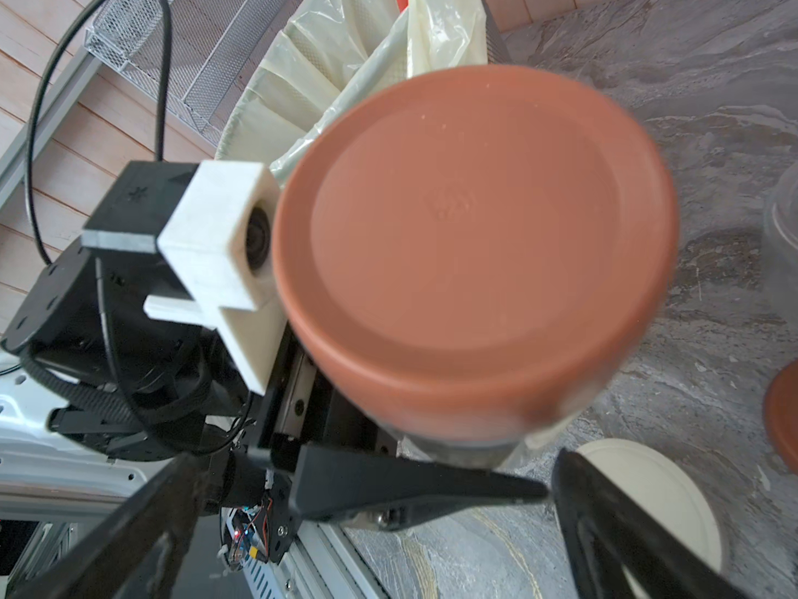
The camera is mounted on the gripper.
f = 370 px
The terracotta lid at column 476, row 221 is located 7 centimetres from the end effector's fingertips.
